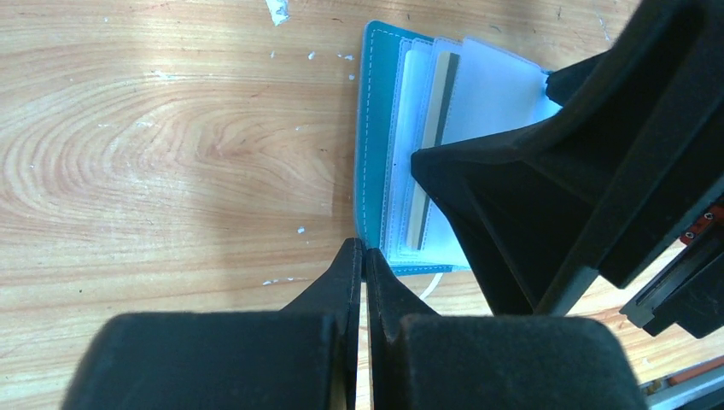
Query: Looking at this photo, what's the depth of pixel (499, 17) in inches?
Result: 6.8 inches
Query: For this image, determine the depth of pixel (281, 135). Report lengths in inches.
Result: 5.7 inches
Query: How far from the camera would you say pixel (194, 56) is in inches?
Result: 5.1 inches
